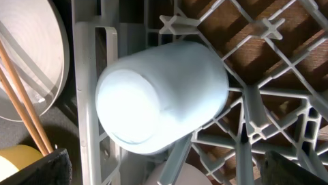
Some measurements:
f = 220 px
Input: Where does the dishwasher rack seen at 85,59 sit relative to the end effector, in its frame, along all three axes?
[1] 4.8 centimeters to the right / 2.5 centimeters up / 5.8 centimeters forward [2] 4.8 centimeters to the left / 2.5 centimeters up / 5.8 centimeters forward [3] 4.8 centimeters to the left / 2.5 centimeters down / 5.8 centimeters forward [4] 4.8 centimeters to the right / 2.5 centimeters down / 5.8 centimeters forward
Output: 2
Input: From where this photo was taken, how far away is the blue cup seen at 161,100?
[1] 20.2 centimeters [2] 7.1 centimeters [3] 11.9 centimeters [4] 4.2 centimeters
Output: 3
Input: up/down in my cam frame to face the blue cup seen at 161,100
[1] up [2] down
Output: 1
